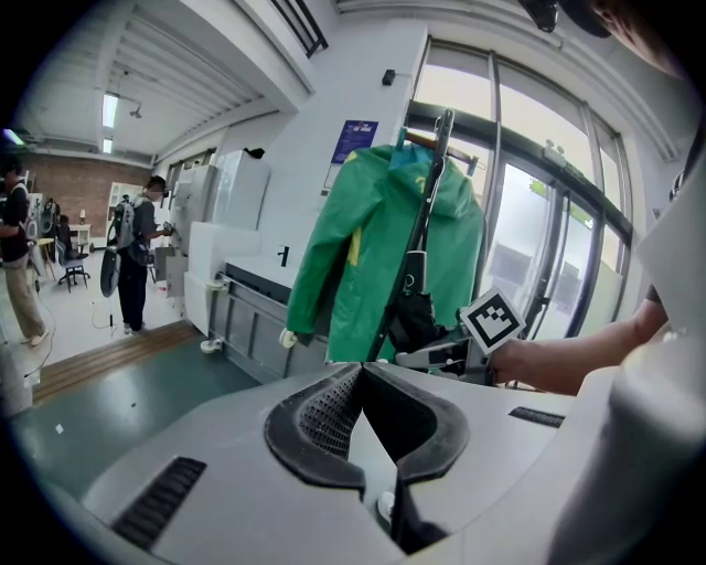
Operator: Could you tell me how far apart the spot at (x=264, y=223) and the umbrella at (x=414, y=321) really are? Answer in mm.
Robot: About 1690 mm
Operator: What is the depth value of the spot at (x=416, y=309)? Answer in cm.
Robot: About 28.2 cm
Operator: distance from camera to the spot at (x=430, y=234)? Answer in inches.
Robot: About 16.7 in
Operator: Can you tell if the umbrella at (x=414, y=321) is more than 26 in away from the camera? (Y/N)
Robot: N
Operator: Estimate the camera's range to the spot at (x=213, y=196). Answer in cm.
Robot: About 121.1 cm
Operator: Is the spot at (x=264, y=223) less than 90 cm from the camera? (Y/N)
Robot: N
